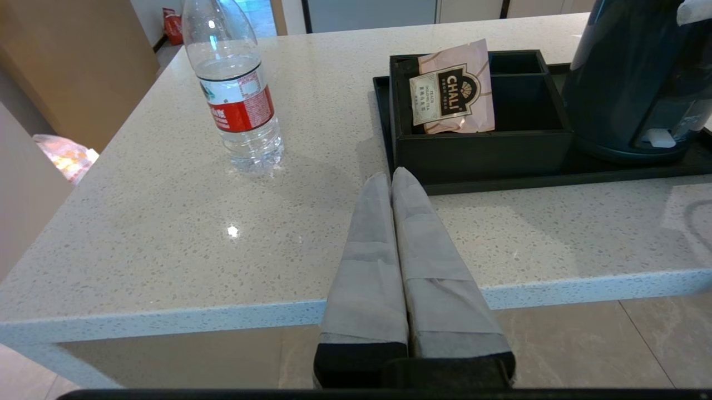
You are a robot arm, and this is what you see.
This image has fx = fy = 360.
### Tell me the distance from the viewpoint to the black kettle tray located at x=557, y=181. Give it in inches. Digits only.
14.4

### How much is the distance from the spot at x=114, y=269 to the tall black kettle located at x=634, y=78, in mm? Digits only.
506

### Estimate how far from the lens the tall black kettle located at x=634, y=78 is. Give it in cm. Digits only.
32.4

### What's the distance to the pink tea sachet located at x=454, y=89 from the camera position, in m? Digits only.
0.352

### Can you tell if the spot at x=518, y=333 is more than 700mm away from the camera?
Yes

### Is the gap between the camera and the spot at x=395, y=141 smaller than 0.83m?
Yes

